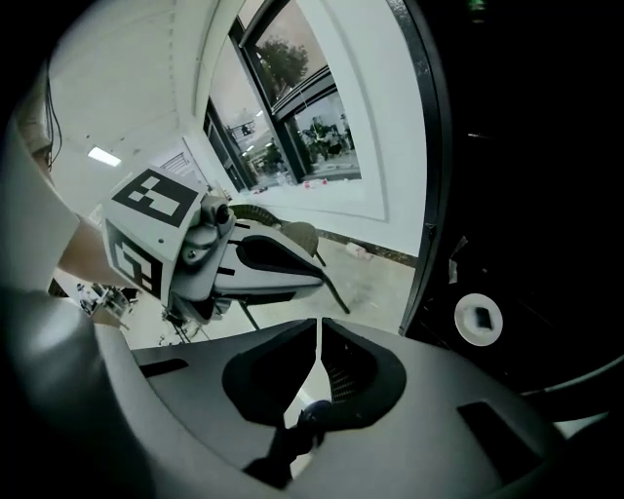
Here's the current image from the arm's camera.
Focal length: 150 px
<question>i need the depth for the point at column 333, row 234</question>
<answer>107.9 cm</answer>
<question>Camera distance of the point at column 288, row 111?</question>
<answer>85.5 cm</answer>
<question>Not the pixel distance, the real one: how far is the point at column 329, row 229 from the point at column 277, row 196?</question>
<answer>70.9 cm</answer>
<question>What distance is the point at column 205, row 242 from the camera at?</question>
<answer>9.7 cm</answer>
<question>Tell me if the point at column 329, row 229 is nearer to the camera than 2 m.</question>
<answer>yes</answer>
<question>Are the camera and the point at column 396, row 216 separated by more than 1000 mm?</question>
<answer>no</answer>
